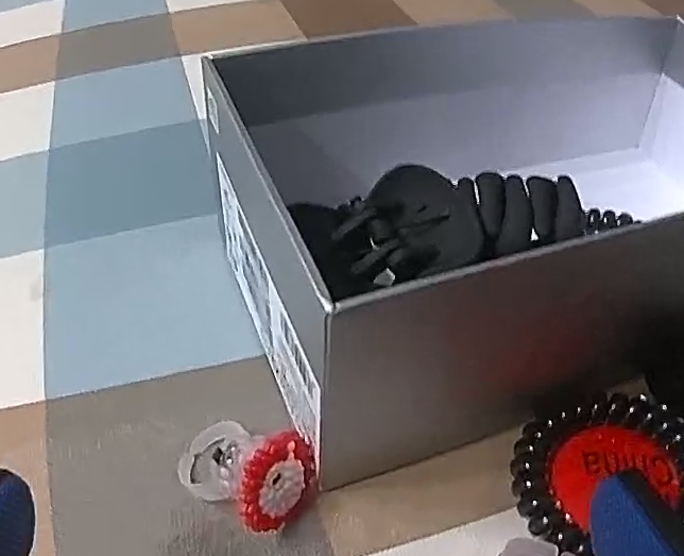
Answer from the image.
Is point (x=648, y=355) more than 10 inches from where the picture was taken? No
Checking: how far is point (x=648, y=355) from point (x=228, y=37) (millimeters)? About 251 millimeters.
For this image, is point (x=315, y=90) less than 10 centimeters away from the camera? No
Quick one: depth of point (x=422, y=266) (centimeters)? Approximately 14 centimeters.
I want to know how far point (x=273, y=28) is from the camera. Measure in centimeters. Close to 33 centimeters.
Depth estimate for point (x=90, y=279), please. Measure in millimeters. It's roughly 195 millimeters from the lens.
